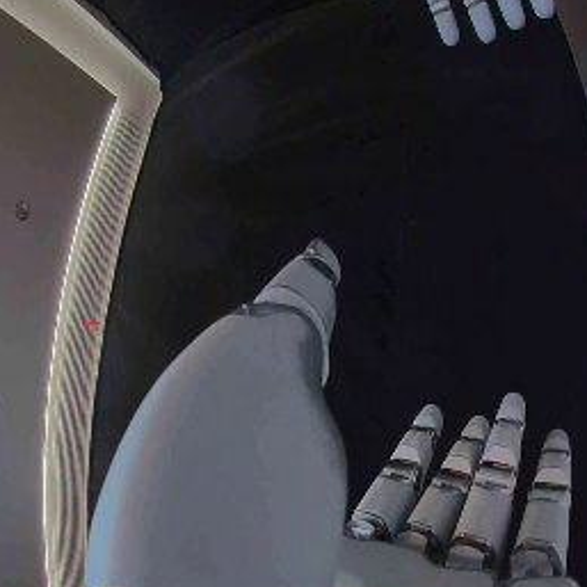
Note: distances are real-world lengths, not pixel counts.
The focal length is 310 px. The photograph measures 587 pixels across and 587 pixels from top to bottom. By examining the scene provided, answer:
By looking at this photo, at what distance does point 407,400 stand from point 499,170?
0.40 metres

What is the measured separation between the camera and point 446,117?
0.58 m

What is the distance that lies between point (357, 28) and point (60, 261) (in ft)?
4.07

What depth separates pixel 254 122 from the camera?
89.3 cm

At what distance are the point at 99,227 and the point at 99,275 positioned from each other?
161 millimetres

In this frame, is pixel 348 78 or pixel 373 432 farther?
pixel 348 78

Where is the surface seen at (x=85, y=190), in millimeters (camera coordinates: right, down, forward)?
(-879, -373, 1150)

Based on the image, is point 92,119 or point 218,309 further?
point 92,119

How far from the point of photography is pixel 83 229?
113.0 centimetres

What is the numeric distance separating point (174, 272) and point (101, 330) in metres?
0.48

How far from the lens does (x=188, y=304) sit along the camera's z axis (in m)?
0.87

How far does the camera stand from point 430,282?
0.53 m

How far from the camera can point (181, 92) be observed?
1221 millimetres

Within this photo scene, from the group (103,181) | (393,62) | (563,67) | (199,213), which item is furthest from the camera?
(103,181)

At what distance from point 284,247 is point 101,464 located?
95.0 cm

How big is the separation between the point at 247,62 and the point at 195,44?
0.47 metres

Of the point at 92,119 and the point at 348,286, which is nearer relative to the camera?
the point at 348,286

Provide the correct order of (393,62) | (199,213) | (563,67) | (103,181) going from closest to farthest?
(563,67) → (393,62) → (199,213) → (103,181)

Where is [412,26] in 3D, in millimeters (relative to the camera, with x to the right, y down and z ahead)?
(286, -575, 677)

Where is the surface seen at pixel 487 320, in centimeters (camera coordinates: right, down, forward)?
(33.1, 2.8, 46.2)

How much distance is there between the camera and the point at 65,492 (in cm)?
89.6

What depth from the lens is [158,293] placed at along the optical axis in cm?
97.0

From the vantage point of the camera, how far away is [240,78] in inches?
39.13
